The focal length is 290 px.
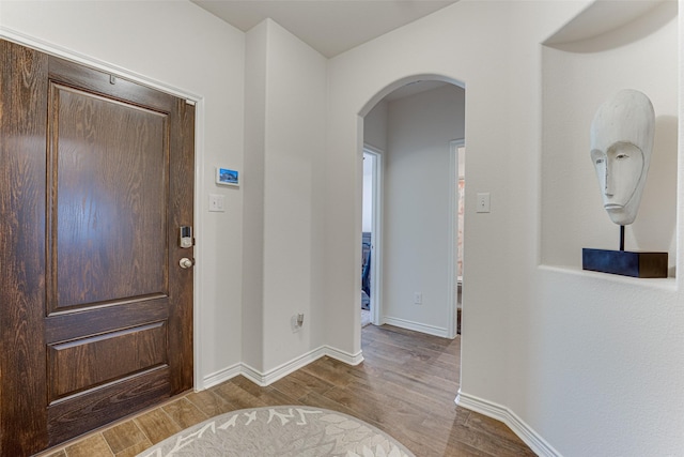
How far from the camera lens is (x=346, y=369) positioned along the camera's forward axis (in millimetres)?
2248

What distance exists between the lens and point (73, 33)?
4.79 ft

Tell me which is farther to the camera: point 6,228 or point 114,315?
point 114,315

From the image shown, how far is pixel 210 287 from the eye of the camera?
200 cm

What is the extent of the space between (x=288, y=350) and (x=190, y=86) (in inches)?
76.7

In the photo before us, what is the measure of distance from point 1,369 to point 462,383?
2311 millimetres

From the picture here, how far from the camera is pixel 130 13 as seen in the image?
1640mm

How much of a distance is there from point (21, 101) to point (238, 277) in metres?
1.43

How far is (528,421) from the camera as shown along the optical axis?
4.91 feet

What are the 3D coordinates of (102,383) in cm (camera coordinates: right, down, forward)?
(-128, 83, 157)

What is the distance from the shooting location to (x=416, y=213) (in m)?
3.11

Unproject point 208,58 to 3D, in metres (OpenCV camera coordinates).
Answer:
(-0.90, -1.16, 2.00)

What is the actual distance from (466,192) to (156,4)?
7.10ft

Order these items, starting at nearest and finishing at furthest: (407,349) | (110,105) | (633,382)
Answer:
(633,382), (110,105), (407,349)

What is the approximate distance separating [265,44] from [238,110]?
19.1 inches

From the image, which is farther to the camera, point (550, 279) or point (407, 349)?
point (407, 349)

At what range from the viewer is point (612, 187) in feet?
3.87

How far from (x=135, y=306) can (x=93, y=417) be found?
0.57 metres

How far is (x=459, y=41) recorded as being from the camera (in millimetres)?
1844

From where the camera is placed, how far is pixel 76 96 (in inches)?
58.1

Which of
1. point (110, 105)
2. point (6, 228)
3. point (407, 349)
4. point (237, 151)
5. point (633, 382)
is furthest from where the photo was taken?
point (407, 349)

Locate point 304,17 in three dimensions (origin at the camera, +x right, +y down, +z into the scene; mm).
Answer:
(-262, -1453, 2027)

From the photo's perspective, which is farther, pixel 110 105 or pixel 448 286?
pixel 448 286
